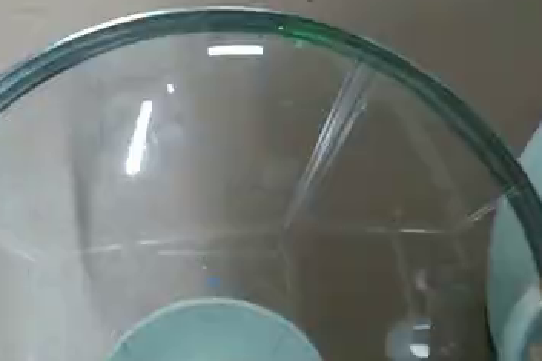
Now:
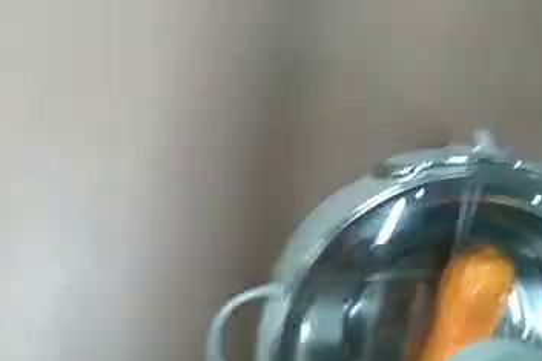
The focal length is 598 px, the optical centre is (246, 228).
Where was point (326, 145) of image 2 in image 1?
[517, 31]
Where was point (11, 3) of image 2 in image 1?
out of view
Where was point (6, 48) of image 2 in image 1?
out of view
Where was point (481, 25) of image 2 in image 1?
out of view
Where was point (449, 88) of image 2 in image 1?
out of view
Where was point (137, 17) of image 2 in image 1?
out of view
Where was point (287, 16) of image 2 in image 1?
out of view
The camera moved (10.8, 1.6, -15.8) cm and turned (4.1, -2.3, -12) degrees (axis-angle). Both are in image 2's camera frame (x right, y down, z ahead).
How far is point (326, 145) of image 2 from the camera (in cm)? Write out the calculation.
Match in image 1: (517, 31)
Lens distortion: small
Without the rotation = (517, 31) rotated by (-4.1, 2.3, 12) degrees = (572, 136)
Disparity in x = 572 − 326 = 246 px
Pixels from centre = 572 − 246 = 326 px
Depth = (focal length × move right − pixels from centre × move ahead) / disparity = (598 × 10.8 − 326 × (-15.8)) / 246 = (6458.4 − (-5150.8)) / 246 = 11609.2 / 246 = 47.2 cm
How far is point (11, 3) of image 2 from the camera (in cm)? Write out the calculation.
Match in image 1: out of view, so can't triangulate
Depth by eye ≈ 47.2 cm
